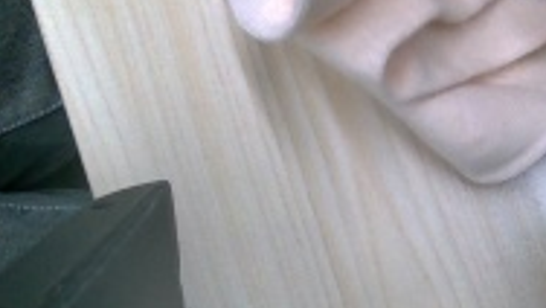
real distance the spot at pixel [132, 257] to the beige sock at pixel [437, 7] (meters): 0.09
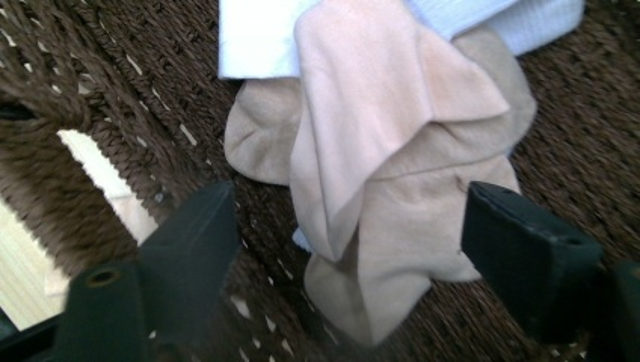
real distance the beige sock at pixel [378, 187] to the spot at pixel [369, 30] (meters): 0.08
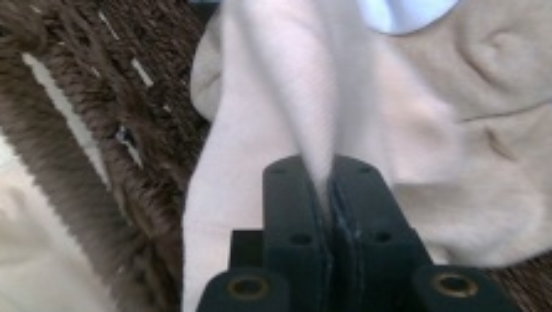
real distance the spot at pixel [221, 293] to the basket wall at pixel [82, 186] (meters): 0.10
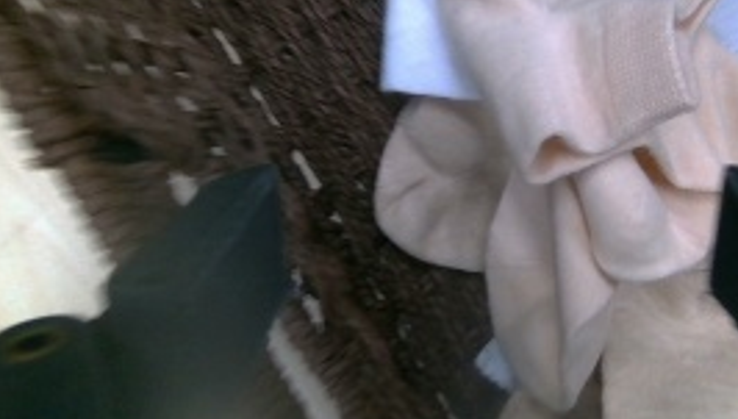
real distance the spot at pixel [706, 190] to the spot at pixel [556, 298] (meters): 0.05
